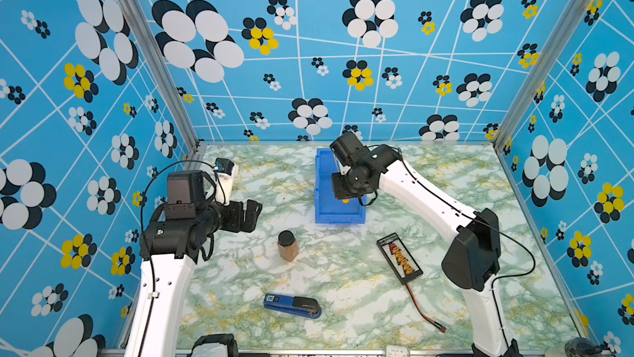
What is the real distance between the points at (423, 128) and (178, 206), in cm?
94.8
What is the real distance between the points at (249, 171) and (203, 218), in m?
0.574
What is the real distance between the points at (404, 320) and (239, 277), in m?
0.463
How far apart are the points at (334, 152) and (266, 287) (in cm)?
43.5
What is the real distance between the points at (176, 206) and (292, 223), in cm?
50.8
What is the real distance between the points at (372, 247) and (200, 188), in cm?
56.9
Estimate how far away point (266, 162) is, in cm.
117.0
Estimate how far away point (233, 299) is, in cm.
86.4
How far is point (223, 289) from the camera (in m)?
0.880
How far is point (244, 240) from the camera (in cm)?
97.4
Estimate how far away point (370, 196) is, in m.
1.079
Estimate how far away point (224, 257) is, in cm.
93.8
